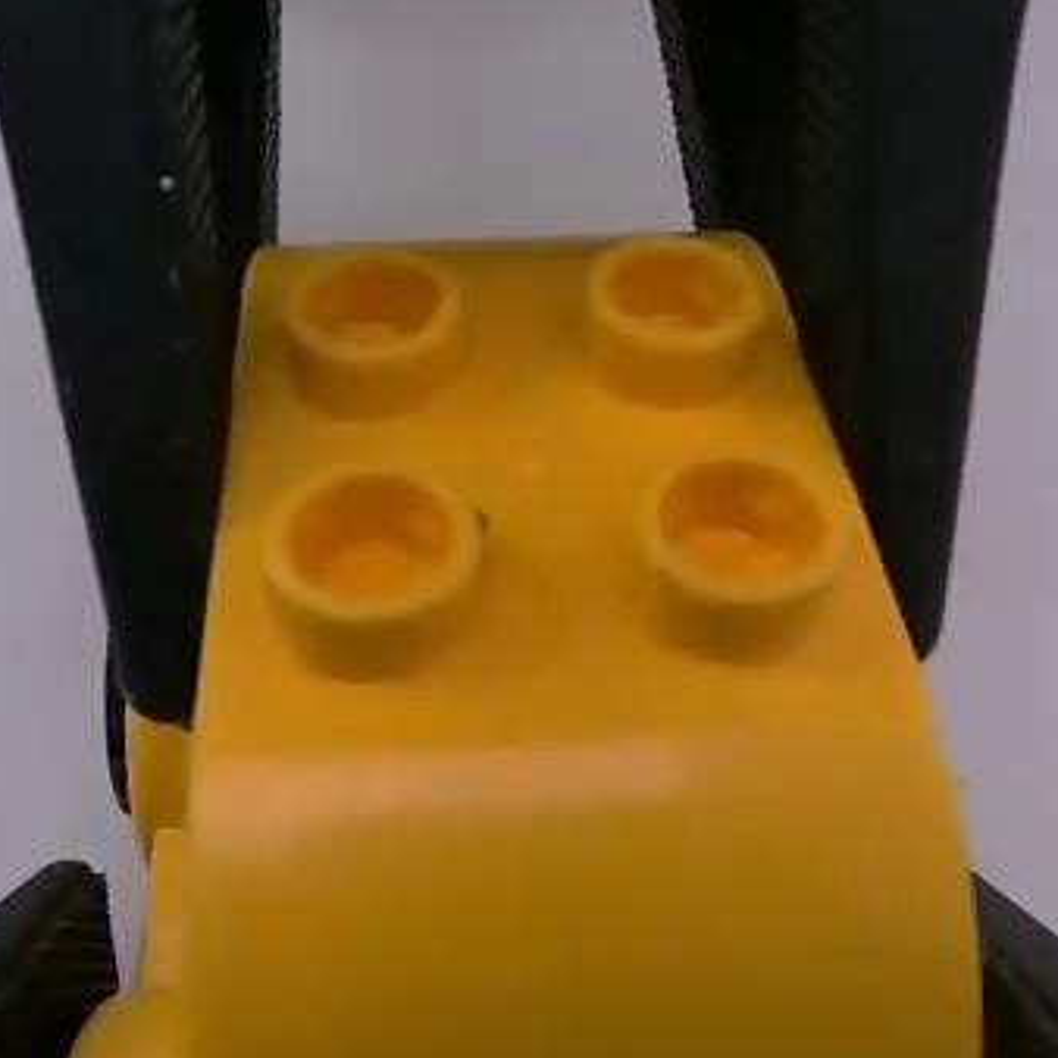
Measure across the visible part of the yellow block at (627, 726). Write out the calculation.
True size: about 3.3 cm
Opposite edges: (195, 726), (931, 726)
Size in pixels = 931 - 195 = 736 px
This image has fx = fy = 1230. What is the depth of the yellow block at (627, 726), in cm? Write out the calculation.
Depth = focal length * true size / size in pixels = 1230 * 3.3 / 736 = 5.5 cm
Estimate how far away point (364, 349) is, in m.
0.066
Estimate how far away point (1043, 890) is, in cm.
11.7
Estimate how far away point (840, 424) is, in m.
0.065
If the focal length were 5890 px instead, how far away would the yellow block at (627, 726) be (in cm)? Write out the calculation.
Depth = focal length * true size / size in pixels = 5890 * 3.3 / 736 = 26.4 cm
